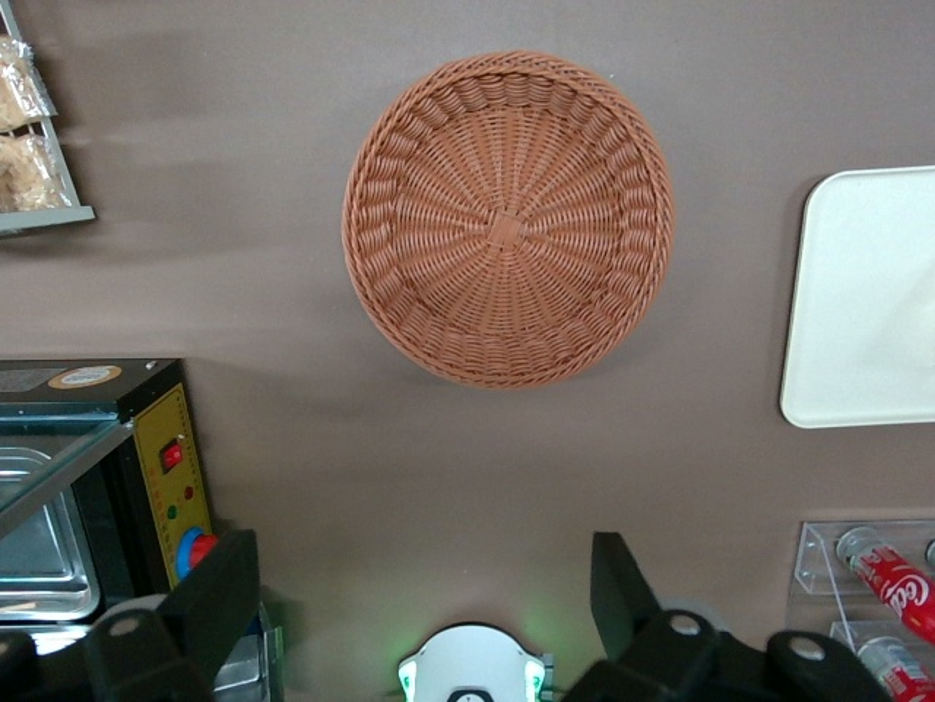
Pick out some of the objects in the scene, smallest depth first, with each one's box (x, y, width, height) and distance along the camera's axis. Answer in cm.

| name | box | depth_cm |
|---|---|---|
| black toaster oven | [0, 360, 213, 288] | 50.3 |
| brown wicker basket | [343, 51, 330, 337] | 53.7 |
| metal baking tray | [0, 446, 101, 176] | 55.7 |
| red soda can | [836, 526, 99, 118] | 57.1 |
| white rectangular tray | [780, 167, 155, 262] | 59.0 |
| clear acrylic rack | [786, 521, 149, 153] | 69.4 |

